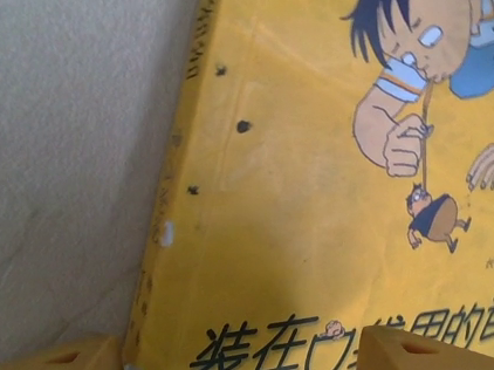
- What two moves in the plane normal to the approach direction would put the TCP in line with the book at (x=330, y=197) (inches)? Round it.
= 1 right and 1 up
